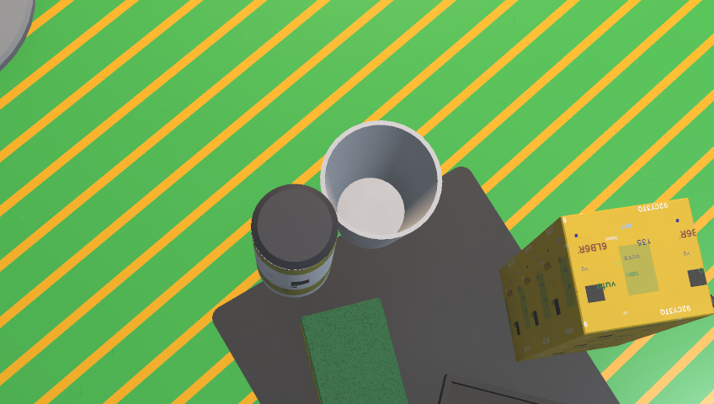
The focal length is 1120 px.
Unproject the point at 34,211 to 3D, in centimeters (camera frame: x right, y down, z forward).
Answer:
(-23.2, 0.7, 80.5)

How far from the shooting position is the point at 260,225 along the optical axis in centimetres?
67.4

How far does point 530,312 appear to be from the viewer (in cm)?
73.2

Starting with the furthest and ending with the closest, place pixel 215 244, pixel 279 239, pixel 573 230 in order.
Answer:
pixel 215 244, pixel 279 239, pixel 573 230

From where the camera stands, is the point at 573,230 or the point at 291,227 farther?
the point at 291,227

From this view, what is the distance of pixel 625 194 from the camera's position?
83.3 centimetres

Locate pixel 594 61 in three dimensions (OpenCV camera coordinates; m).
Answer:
(0.181, -0.107, 0.855)

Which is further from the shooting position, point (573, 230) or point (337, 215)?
point (337, 215)

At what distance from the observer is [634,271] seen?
2.042 feet

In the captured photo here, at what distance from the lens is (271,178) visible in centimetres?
82.1

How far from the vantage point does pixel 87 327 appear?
2.590ft

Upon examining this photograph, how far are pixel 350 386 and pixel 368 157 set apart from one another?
0.517 ft

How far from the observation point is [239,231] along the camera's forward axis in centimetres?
81.1

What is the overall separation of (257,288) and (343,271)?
6.3 cm

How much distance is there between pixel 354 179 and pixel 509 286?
5.33 inches

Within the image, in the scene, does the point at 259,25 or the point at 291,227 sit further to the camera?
the point at 259,25

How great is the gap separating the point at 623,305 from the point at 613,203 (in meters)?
0.225

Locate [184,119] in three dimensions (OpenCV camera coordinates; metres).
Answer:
(-0.127, -0.061, 0.826)

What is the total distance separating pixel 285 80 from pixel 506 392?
0.279m

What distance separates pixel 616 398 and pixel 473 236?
0.153 meters

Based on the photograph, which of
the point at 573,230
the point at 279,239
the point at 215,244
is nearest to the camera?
the point at 573,230

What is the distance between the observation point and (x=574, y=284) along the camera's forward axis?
619 millimetres

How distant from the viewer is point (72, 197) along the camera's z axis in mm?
809
